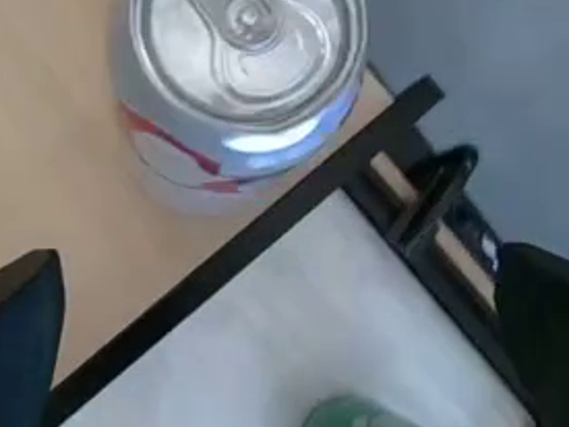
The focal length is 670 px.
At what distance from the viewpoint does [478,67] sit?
136.6 centimetres

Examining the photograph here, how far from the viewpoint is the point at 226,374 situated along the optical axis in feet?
1.343

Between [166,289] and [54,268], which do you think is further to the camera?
[166,289]

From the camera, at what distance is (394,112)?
252 mm

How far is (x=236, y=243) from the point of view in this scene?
23.7cm

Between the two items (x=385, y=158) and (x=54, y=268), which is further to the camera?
(x=385, y=158)

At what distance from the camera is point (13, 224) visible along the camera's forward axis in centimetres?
25.6

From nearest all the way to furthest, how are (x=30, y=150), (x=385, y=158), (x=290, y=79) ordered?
(x=290, y=79) → (x=30, y=150) → (x=385, y=158)

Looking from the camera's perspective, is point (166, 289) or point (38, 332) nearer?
point (38, 332)

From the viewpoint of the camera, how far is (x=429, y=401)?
43.3cm

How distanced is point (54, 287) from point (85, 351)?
0.561ft

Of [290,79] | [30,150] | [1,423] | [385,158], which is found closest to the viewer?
[1,423]

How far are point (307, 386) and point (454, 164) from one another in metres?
0.162

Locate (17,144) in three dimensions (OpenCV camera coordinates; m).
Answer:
(-0.107, -0.028, 0.259)

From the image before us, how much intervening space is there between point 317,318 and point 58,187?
20.9 centimetres

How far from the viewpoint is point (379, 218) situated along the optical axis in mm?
425

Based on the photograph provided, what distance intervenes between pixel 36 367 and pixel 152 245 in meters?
0.177

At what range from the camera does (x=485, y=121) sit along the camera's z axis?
4.464 ft

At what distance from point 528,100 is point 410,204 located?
1065mm

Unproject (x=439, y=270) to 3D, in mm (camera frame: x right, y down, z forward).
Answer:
(94, 34, 427)

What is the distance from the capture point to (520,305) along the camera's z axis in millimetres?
104

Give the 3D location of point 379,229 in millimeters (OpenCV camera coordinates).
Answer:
(58, 9, 428)
